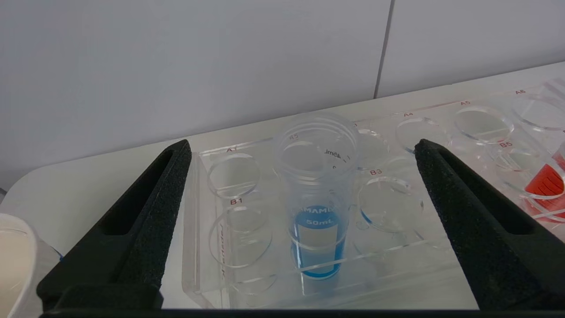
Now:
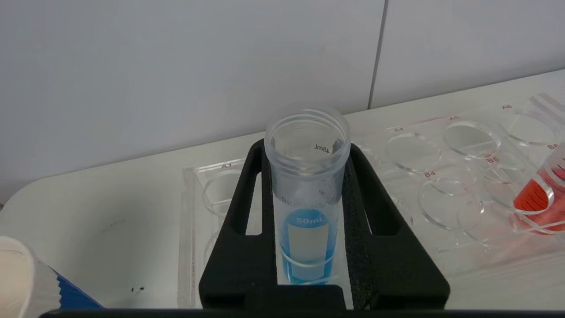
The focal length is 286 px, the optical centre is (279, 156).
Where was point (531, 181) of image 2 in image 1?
[546, 166]
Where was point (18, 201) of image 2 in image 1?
[22, 185]
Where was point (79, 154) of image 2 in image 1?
[82, 138]
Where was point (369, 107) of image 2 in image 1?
[375, 95]
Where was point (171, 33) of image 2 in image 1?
[175, 12]
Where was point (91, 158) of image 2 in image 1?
[94, 143]
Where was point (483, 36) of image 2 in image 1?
[498, 17]
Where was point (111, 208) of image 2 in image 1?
[115, 193]
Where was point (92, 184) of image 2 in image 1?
[95, 169]
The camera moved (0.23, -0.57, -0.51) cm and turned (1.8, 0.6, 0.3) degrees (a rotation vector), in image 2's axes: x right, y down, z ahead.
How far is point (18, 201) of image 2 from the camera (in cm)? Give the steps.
Same point in image 1: (22, 185)
Lens distortion: small
Corrected for the turn = (22, 185) rotated by (-1.8, -0.6, -0.3) degrees = (16, 196)
Shift in y = 196 − 201 = -5 px, too small to triangulate
Depth by eye ≈ 28.1 cm
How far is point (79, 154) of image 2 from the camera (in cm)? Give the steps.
Same point in image 1: (82, 138)
Lens distortion: small
Corrected for the turn = (82, 138) rotated by (-1.8, -0.6, -0.3) degrees = (78, 148)
Shift in y = 148 − 154 = -6 px, too small to triangulate
Depth by eye ≈ 28.5 cm
